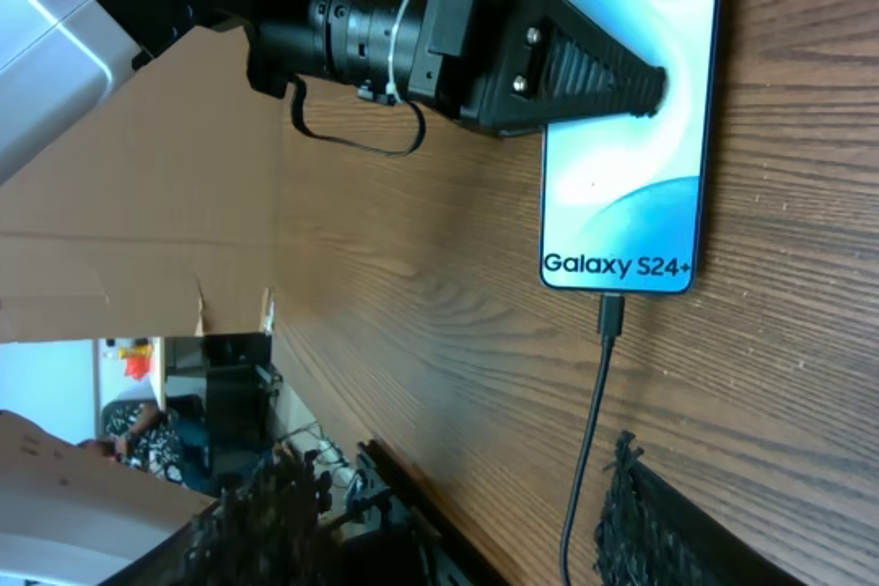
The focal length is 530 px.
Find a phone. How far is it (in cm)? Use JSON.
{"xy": [624, 161], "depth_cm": 24.9}
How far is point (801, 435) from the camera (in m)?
0.230
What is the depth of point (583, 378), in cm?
33.2
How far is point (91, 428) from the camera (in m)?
3.282
